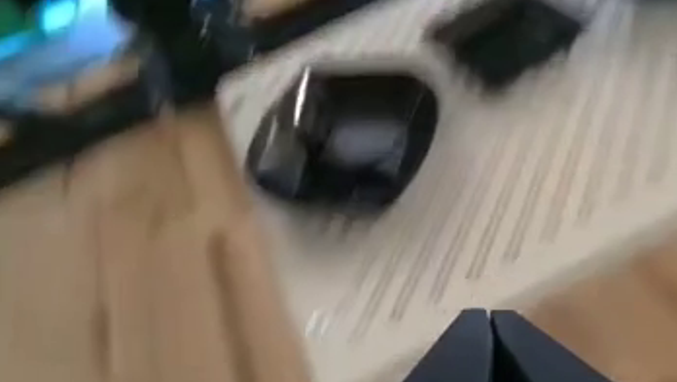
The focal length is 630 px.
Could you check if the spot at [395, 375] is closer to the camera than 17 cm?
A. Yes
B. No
B.
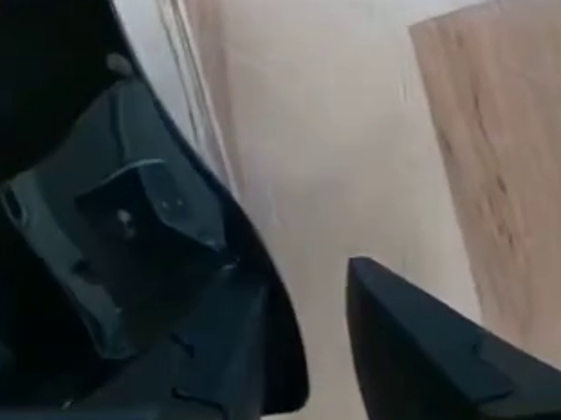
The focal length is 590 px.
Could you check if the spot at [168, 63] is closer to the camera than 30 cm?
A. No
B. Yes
B.
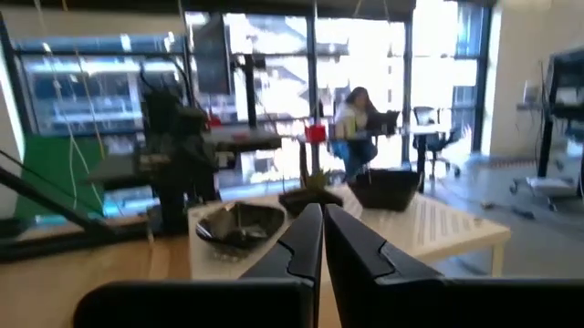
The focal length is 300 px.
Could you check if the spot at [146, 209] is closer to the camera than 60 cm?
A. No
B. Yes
A.
